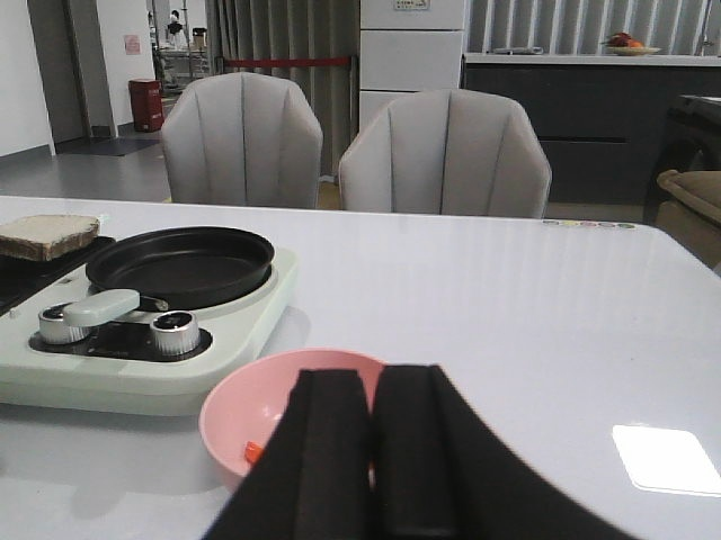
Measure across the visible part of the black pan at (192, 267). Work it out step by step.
Actual size ≈ 16.2 cm
Edge pixels: (86, 268), (269, 268)
Apparent size = 269 - 86 = 183 px
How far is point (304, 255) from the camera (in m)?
0.733
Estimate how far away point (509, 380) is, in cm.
47.0
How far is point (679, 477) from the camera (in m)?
0.368
